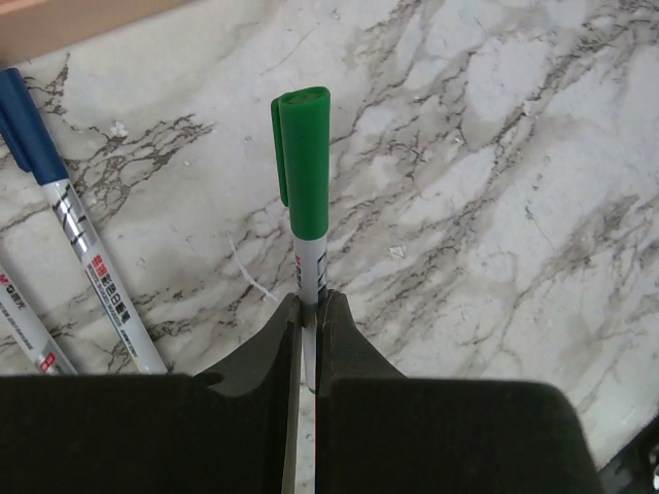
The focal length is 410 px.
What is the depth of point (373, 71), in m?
0.203
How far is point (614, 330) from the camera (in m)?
0.315
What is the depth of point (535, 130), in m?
0.249
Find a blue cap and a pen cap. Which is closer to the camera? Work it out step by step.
Blue cap: pixel (24, 131), depth ≈ 14.5 cm
Pen cap: pixel (301, 112), depth ≈ 8.7 cm
Compare the depths: 8.7 < 14.5
Closer: pen cap
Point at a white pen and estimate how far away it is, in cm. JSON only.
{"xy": [31, 334], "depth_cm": 15.6}
